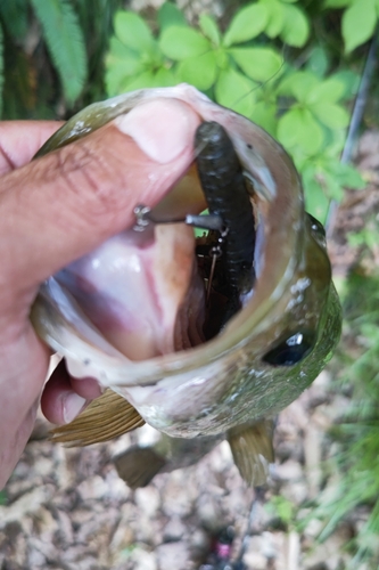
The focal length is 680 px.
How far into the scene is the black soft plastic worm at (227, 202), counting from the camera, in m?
0.190 meters.
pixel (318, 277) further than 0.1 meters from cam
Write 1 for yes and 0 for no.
1
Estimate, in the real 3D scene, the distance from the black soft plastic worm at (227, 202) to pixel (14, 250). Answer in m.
0.060 meters.
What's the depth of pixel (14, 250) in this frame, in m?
0.185 meters.
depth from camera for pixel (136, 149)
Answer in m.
0.181 meters.
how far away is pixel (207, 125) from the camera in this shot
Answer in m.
0.182 meters.
